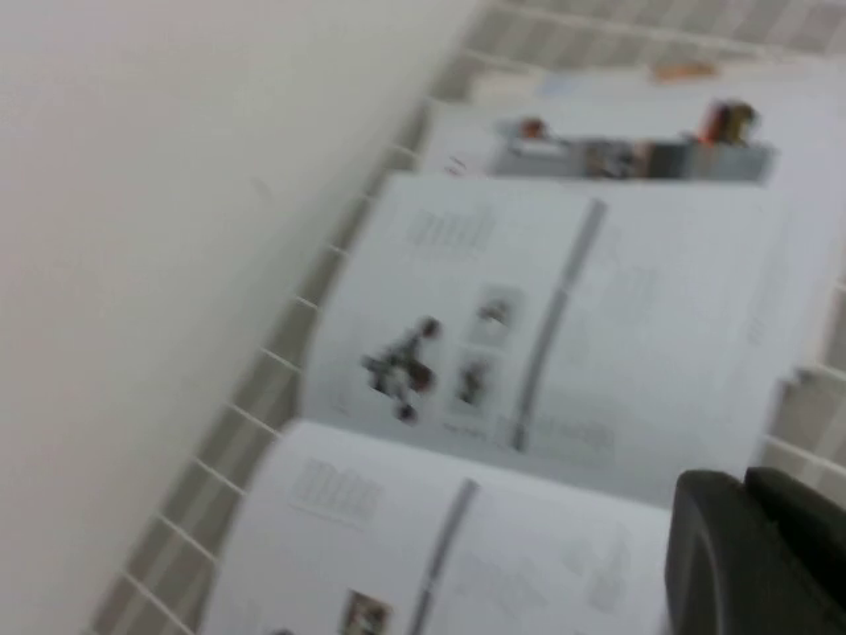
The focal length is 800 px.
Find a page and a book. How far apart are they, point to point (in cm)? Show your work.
Page: at (424, 344), depth ≈ 58.0 cm
Book: at (526, 353), depth ≈ 53.6 cm
Difference across the image ≈ 6.8 cm
Depth difference = 58.0 - 53.6 = 4.4 cm
Total distance = √(difference across the image² + depth difference²) = √(6.8² + 4.4²) = 8.1 cm
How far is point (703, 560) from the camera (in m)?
0.09
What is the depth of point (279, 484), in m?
0.57
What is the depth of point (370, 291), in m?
0.63
